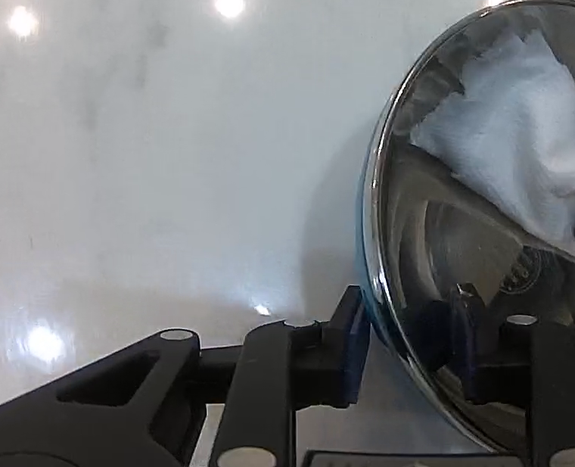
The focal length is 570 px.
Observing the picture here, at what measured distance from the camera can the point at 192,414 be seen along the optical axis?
9.3 cm

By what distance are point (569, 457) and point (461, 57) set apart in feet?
0.375

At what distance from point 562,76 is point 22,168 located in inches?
7.10

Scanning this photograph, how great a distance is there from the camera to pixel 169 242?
0.181 meters

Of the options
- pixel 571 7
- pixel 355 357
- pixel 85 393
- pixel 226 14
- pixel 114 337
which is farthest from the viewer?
pixel 226 14

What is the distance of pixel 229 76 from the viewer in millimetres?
193

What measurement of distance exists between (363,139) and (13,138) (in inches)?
4.93

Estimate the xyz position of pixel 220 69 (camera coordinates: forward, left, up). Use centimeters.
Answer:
(19.3, 2.5, 5.7)

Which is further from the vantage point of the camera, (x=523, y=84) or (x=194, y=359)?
(x=523, y=84)

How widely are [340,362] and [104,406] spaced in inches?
1.81

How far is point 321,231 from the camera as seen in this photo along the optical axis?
0.188 metres

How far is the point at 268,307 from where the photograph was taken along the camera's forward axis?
181mm

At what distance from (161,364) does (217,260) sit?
0.293 ft

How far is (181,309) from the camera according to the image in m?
0.178

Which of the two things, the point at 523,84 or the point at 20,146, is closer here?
the point at 523,84

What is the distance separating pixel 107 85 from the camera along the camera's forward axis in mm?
187

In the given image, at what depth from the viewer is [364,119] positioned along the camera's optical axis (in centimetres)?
19.7

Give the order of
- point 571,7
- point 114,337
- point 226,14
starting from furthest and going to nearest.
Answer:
point 226,14 → point 114,337 → point 571,7

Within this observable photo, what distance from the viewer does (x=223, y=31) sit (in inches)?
7.72

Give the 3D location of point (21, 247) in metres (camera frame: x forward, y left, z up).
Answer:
(0.175, 0.090, -0.007)

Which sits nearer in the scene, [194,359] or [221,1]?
[194,359]

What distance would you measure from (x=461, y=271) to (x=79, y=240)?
4.77 inches

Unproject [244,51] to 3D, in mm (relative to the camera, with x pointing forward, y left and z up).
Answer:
(196, 17, 64)
